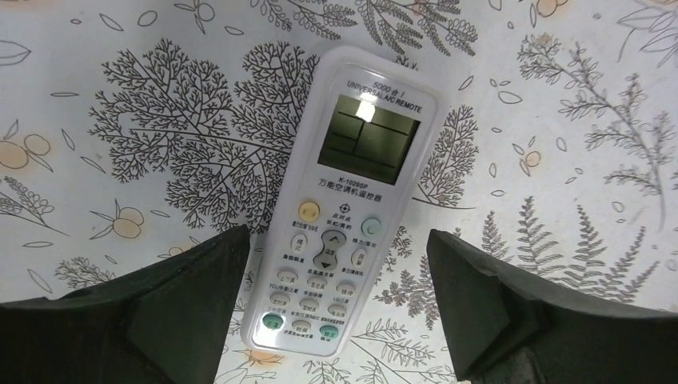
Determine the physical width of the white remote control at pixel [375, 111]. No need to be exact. 2 in.
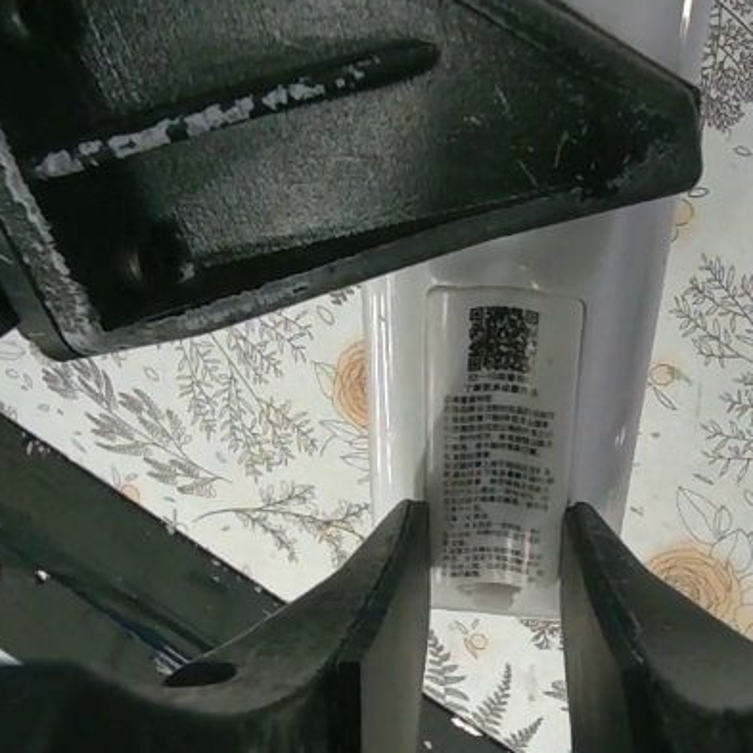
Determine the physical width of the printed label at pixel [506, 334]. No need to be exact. 1 in.
